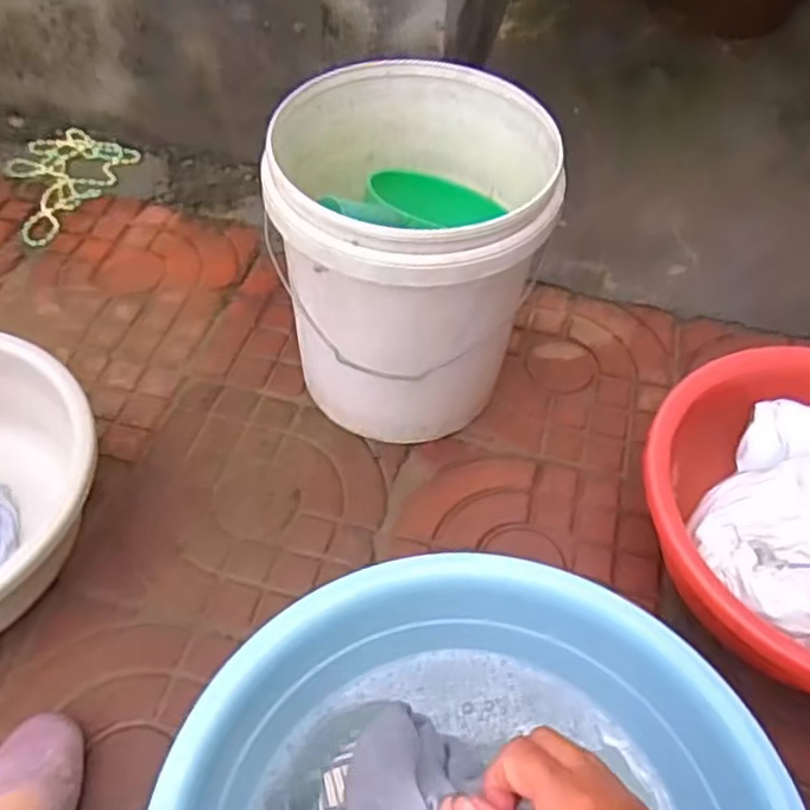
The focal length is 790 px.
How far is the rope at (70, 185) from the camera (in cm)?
114.7
